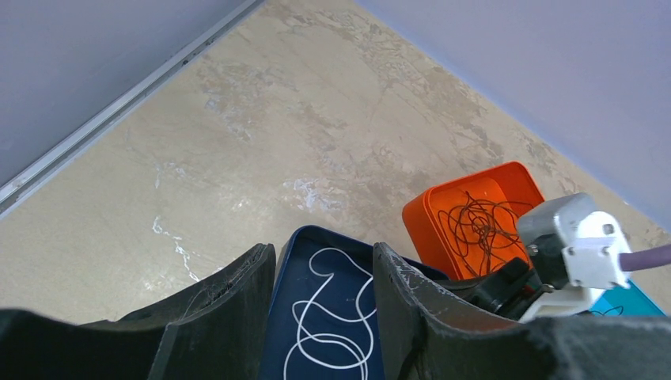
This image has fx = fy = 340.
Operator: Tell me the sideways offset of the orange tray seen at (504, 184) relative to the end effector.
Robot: I'd say 10.0 inches right.
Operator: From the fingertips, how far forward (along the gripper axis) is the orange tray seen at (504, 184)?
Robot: That'd be 10.6 inches.
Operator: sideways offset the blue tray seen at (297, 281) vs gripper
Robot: 1.6 inches left or so.
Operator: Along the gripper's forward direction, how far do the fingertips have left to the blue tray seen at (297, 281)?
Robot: 3.9 inches.
